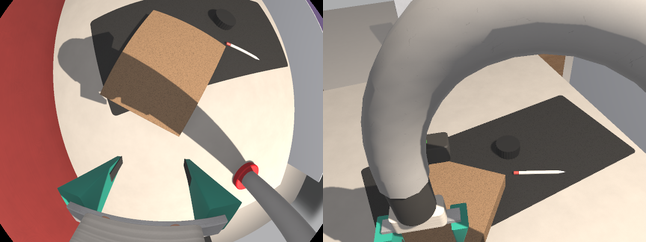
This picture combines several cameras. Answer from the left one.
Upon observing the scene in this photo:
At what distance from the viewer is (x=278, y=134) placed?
257 millimetres

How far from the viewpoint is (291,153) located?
374mm

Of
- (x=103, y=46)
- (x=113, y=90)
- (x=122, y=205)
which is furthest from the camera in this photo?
(x=122, y=205)

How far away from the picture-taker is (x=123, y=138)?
0.25 meters

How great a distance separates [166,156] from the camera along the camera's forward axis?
0.851 feet

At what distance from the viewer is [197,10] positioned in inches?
7.92

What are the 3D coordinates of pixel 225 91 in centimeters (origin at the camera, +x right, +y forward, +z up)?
(14.4, 23.7, 6.5)

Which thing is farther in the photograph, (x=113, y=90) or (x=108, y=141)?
(x=108, y=141)

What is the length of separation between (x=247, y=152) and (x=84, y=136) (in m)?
0.43

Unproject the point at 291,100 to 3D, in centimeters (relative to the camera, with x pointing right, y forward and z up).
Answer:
(46.8, 23.8, 7.5)

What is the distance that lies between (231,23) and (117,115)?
0.35 metres

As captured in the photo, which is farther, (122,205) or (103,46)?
(122,205)

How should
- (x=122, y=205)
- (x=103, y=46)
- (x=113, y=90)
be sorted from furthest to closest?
(x=122, y=205) → (x=103, y=46) → (x=113, y=90)

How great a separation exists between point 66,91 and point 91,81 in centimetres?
8.3

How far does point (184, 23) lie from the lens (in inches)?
6.90

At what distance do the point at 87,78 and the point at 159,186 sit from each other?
1.048ft

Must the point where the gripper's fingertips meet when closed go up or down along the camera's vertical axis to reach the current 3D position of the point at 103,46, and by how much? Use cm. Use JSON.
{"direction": "up", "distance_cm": 21.8}

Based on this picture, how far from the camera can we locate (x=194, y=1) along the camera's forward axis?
19.5 cm

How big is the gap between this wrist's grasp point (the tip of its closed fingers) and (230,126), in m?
0.22

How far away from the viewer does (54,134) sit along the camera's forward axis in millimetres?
243

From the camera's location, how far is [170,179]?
0.27m

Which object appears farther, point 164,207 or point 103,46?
point 164,207

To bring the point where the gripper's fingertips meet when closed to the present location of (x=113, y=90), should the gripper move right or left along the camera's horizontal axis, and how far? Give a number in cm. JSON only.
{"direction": "left", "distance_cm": 7.6}

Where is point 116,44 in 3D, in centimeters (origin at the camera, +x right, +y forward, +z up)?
(-10.1, 21.7, 17.2)

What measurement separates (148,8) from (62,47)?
259 millimetres

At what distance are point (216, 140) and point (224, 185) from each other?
0.503 ft

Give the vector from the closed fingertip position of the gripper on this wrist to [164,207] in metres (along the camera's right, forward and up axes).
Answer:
(0.019, 0.168, -0.213)
